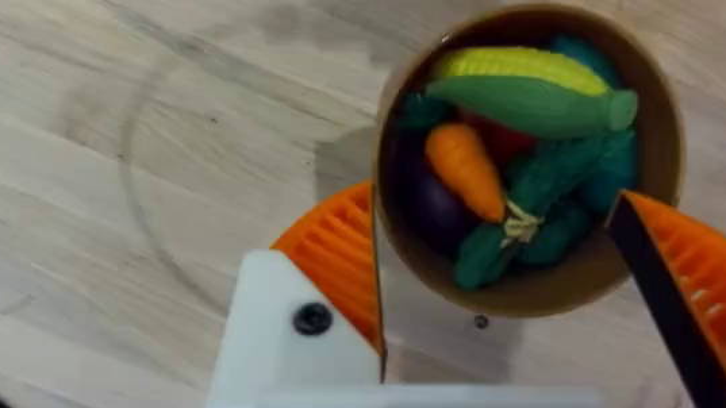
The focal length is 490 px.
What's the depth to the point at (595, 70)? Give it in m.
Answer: 0.221 m
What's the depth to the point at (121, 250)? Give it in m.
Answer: 0.337 m
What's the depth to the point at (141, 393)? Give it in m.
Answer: 0.343 m
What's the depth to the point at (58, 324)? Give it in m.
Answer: 0.342 m
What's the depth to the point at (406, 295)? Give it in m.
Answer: 0.331 m
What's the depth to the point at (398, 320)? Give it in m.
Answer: 0.332 m
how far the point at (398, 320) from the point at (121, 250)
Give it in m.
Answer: 0.194 m
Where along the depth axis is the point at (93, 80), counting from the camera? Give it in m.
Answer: 0.328 m
